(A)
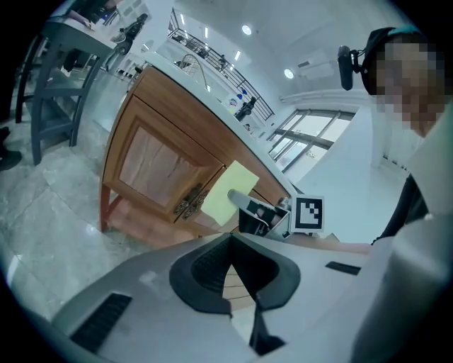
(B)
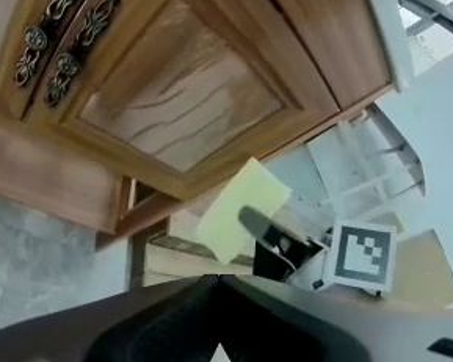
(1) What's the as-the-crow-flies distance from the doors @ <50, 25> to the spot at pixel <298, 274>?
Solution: The actual distance between the doors @ <50, 25> and the spot at pixel <298, 274> is close to 323 millimetres.
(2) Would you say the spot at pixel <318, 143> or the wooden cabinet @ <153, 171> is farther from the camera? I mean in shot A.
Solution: Of the two, the spot at pixel <318, 143> and the wooden cabinet @ <153, 171>, the farther is the spot at pixel <318, 143>.
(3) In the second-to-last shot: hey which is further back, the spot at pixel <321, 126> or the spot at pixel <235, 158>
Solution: Measured from the camera, the farther of the spot at pixel <321, 126> and the spot at pixel <235, 158> is the spot at pixel <321, 126>.
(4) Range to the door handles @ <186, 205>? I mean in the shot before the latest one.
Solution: The camera's distance to the door handles @ <186, 205> comes out to 302 millimetres.
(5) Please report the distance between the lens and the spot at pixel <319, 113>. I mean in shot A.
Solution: Looking through the camera, the spot at pixel <319, 113> is about 3257 millimetres away.
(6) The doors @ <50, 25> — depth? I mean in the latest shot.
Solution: From where the picture was taken, the doors @ <50, 25> are about 141 millimetres away.
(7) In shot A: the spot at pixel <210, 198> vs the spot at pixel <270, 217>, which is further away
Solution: Between the spot at pixel <210, 198> and the spot at pixel <270, 217>, the one lying at greater depth is the spot at pixel <210, 198>.
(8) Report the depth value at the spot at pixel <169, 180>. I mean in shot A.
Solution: The camera sees the spot at pixel <169, 180> at a depth of 267 millimetres.
